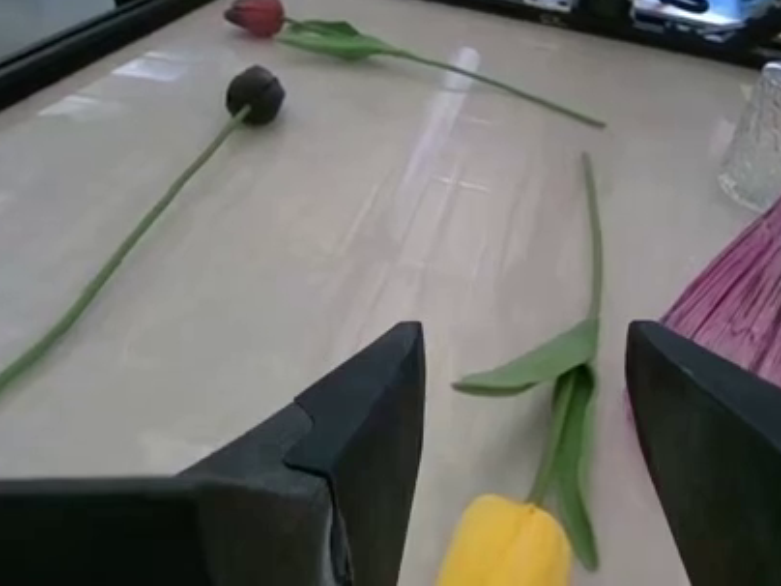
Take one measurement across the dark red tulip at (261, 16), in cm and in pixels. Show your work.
Physical size: about 4.7 cm
Edge pixels: (225, 16), (283, 16)
Size in pixels = 283 - 225 = 58 px
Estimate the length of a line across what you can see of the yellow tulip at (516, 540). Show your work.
Physical size: about 3.5 cm
Edge pixels: (453, 540), (567, 540)
Size in pixels = 567 - 453 = 114 px
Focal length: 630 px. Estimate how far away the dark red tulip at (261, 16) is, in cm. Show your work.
Depth = focal length * physical size / size in pixels = 630 * 4.7 / 58 = 51.1 cm
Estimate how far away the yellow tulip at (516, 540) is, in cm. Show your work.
Depth = focal length * physical size / size in pixels = 630 * 3.5 / 114 = 19.3 cm
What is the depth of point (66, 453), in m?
0.221
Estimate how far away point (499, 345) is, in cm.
29.3
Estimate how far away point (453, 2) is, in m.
0.667
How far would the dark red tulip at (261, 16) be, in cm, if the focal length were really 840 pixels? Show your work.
Depth = focal length * physical size / size in pixels = 840 * 4.7 / 58 = 68.1 cm
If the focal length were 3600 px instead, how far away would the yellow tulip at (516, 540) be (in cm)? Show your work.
Depth = focal length * physical size / size in pixels = 3600 * 3.5 / 114 = 110.5 cm
